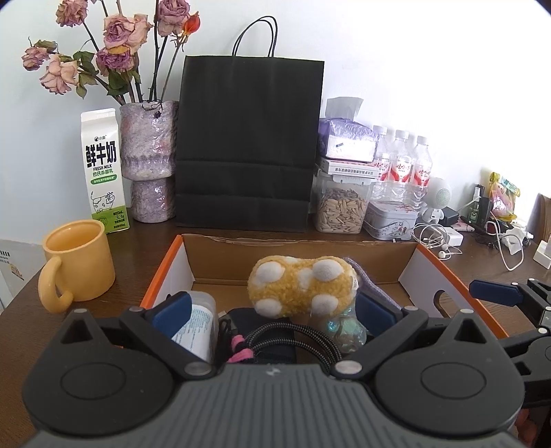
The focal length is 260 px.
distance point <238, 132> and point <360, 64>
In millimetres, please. 331 millimetres.
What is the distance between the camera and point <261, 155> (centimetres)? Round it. 44 centimetres.
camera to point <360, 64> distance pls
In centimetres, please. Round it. 47 centimetres.
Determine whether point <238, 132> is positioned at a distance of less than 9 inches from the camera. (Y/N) N.
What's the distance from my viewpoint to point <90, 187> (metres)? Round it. 0.37 metres.
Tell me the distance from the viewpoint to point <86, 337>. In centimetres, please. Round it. 7 centimetres.
